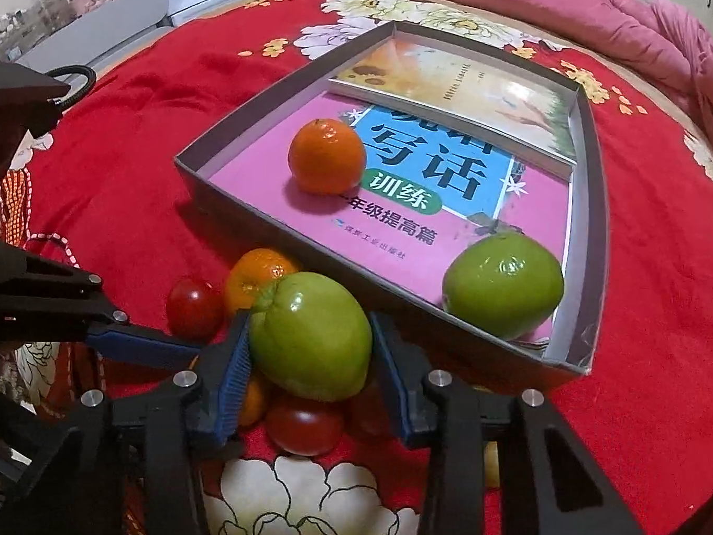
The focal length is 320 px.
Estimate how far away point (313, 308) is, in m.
0.09
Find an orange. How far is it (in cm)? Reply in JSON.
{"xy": [327, 156], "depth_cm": 15.5}
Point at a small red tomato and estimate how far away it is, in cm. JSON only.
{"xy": [301, 426], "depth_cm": 10.3}
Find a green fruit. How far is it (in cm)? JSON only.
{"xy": [310, 336], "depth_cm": 9.0}
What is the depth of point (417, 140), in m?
0.20
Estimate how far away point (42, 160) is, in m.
0.24
